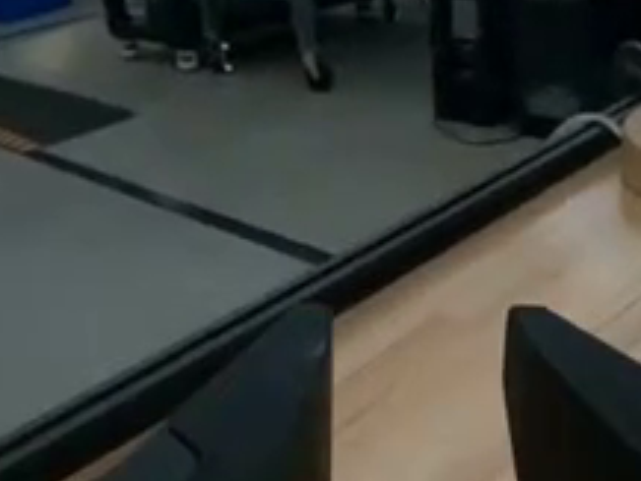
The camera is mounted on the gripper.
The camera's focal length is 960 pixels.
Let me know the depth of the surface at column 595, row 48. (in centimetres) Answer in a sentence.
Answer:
Measured from the camera, the surface at column 595, row 48 is 297.9 centimetres away.
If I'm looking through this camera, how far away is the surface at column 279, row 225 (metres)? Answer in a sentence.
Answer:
The camera is separated from the surface at column 279, row 225 by 2.618 metres.
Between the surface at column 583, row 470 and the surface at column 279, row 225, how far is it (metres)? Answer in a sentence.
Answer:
The straight-line distance between the surface at column 279, row 225 and the surface at column 583, row 470 is 2.541 metres.
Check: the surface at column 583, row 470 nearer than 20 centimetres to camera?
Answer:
Yes.
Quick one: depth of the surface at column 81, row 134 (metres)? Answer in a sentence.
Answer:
The surface at column 81, row 134 lies at roughly 3.467 metres from the camera.
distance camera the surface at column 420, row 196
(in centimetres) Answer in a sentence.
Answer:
Along the camera's viewing axis, the surface at column 420, row 196 is 271.1 centimetres out.
